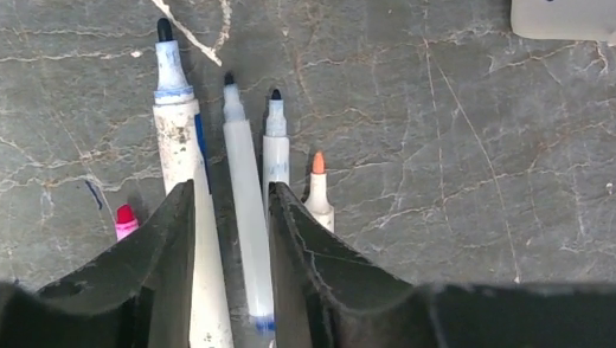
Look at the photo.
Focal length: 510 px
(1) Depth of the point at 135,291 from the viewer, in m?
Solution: 0.071
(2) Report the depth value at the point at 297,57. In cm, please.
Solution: 17.6
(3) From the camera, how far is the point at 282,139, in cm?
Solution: 17.3
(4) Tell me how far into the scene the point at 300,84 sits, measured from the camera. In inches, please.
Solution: 7.0
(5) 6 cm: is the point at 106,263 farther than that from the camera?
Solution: yes
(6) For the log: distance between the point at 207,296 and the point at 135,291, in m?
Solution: 0.101
